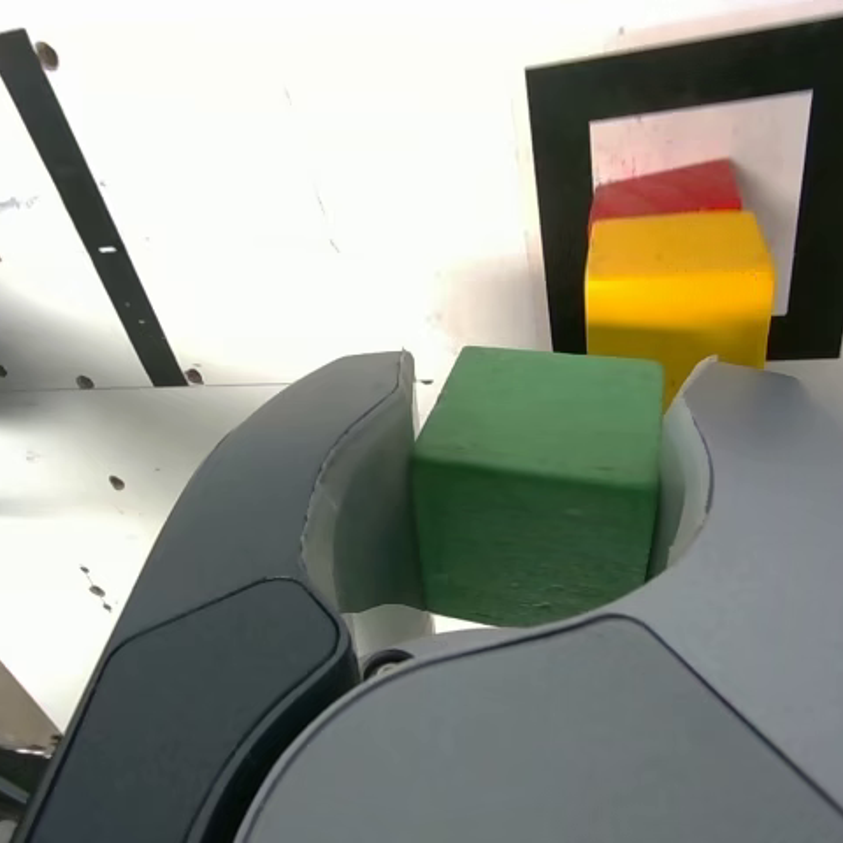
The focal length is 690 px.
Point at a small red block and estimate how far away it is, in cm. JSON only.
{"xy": [694, 188], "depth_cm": 19.8}
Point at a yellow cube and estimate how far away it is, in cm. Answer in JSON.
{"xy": [678, 285], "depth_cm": 15.3}
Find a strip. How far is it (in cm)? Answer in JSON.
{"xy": [11, 51], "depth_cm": 24.5}
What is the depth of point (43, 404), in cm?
35.5
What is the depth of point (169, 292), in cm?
29.1
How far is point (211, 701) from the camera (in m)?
0.063
